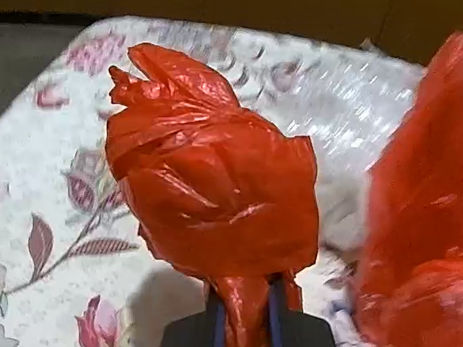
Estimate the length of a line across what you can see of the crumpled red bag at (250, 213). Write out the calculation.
Real span: about 5.0 cm
Opposite edges: (157, 258), (316, 182)
Span in pixels = sqrt((316 - 157)^2 + (258 - 182)^2) = 176 px
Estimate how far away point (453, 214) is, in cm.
17.2
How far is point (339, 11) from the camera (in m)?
1.548
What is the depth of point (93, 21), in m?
1.616
